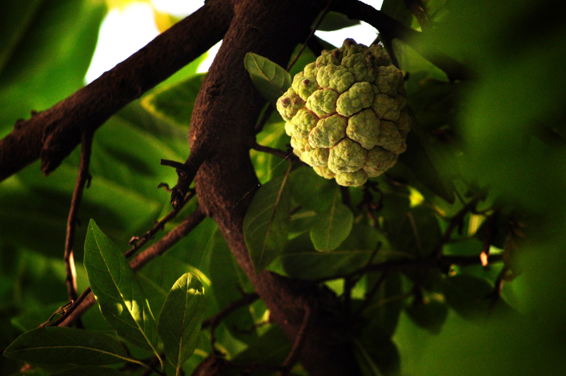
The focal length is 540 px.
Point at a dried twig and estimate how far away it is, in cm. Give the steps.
Position in the image: (74, 214)
Edges: (69, 299), (86, 131)
Span in pixels = sqrt((86 - 69)**2 + (299 - 131)**2) = 169 px
Physical span ~ 11.1 cm
Distance = focal length * physical span / span in pixels = 540 * 11.1 / 169 = 35.5 cm
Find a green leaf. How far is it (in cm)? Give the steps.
Position in the image: (118, 290)
Edges: (89, 223), (154, 351)
Span in pixels = sqrt((154 - 89)**2 + (351 - 223)**2) = 144 px
Physical span ~ 8.3 cm
Distance = focal length * physical span / span in pixels = 540 * 8.3 / 144 = 31.1 cm
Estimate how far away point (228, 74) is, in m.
0.336
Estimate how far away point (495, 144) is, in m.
0.221
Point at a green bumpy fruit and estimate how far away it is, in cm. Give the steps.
Position in the image: (348, 113)
Edges: (343, 184), (351, 39)
Span in pixels = sqrt((351 - 343)**2 + (184 - 39)**2) = 145 px
Physical span ~ 7.7 cm
Distance = focal length * physical span / span in pixels = 540 * 7.7 / 145 = 28.7 cm
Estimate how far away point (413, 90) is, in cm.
37.0
